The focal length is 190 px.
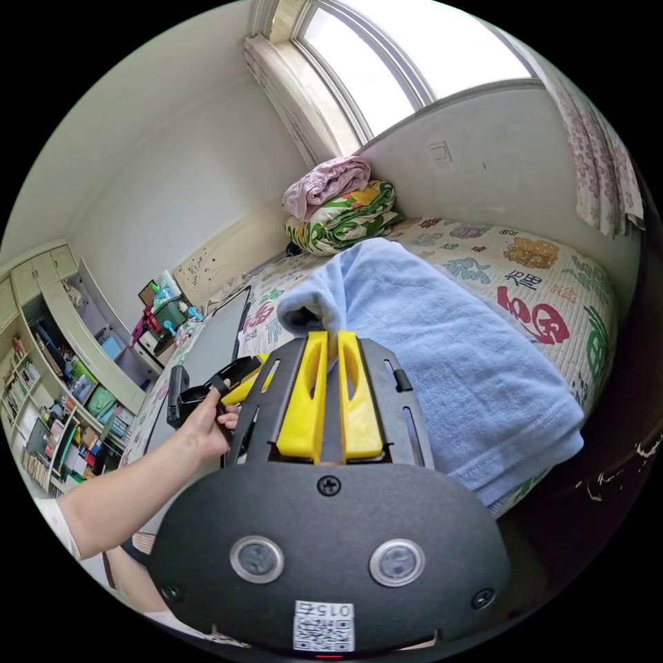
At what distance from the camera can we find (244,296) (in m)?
2.512

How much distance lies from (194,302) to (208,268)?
0.752 meters

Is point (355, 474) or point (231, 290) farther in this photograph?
point (231, 290)

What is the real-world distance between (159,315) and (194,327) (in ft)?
3.787

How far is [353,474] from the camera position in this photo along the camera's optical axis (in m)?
0.049

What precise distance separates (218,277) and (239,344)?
2701 millimetres

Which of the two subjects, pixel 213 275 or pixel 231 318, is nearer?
pixel 231 318

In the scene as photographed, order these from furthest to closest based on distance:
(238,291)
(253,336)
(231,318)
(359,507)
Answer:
(238,291) → (231,318) → (253,336) → (359,507)

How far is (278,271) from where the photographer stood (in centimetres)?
270.7

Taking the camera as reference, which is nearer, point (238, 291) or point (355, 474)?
point (355, 474)

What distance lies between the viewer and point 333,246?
1.873m

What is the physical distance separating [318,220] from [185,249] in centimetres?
295.2

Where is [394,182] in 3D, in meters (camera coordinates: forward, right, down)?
(1.596, 0.641, -1.607)

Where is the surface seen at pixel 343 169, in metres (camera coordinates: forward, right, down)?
(1.621, 0.121, -1.780)

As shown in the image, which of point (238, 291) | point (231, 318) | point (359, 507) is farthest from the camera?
point (238, 291)

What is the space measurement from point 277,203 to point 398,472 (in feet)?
12.732

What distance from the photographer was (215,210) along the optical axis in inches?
108.05

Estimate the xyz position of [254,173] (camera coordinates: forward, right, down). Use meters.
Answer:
(2.586, -1.380, -2.909)

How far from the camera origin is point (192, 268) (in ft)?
10.222

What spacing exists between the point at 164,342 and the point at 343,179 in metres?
3.991

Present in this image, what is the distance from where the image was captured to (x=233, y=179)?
8.319 ft

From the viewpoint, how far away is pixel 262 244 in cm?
329.3

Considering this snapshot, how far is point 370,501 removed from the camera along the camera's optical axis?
4.2 centimetres
